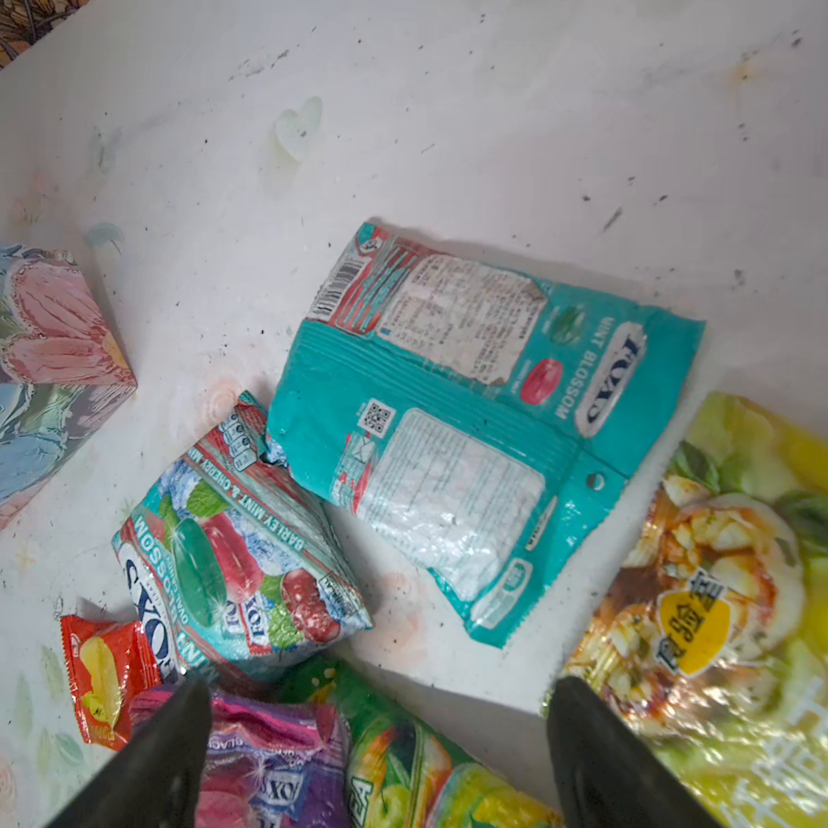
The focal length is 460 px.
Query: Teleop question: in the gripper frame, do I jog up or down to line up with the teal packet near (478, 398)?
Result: Up
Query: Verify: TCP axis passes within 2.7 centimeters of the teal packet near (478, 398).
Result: No
